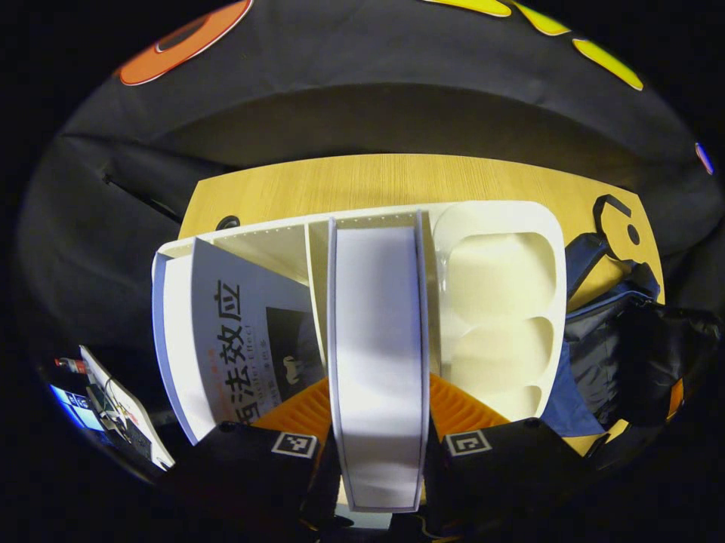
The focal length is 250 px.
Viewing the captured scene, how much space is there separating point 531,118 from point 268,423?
1.580 feet

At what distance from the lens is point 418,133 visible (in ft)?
1.061

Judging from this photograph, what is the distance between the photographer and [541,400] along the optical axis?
13.6 centimetres

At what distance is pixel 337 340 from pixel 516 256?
0.497 ft

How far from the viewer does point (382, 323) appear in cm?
9.7

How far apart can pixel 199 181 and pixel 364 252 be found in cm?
56.5

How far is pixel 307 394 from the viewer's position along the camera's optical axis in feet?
0.356

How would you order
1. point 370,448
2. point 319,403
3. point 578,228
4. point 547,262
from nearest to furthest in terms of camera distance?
point 370,448 → point 319,403 → point 547,262 → point 578,228

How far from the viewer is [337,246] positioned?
0.107 meters

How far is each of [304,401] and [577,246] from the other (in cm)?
45.9

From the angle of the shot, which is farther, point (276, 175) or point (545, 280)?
point (276, 175)

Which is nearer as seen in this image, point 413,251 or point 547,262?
point 413,251

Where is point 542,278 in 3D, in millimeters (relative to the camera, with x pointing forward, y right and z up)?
(149, 140, -6)

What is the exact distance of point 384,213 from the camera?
0.496ft

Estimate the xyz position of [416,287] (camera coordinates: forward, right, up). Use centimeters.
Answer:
(10.0, 2.3, -0.8)

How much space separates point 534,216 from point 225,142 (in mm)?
469

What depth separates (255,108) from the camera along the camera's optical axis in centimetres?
24.6

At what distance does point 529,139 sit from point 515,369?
1.352 ft

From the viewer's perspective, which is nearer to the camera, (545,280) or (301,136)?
(545,280)

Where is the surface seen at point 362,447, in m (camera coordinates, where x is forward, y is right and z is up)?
(0.081, -0.002, -0.091)

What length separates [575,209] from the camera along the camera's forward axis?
1.076 feet

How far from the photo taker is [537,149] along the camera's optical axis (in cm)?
29.9

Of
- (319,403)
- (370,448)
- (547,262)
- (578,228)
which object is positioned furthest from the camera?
(578,228)
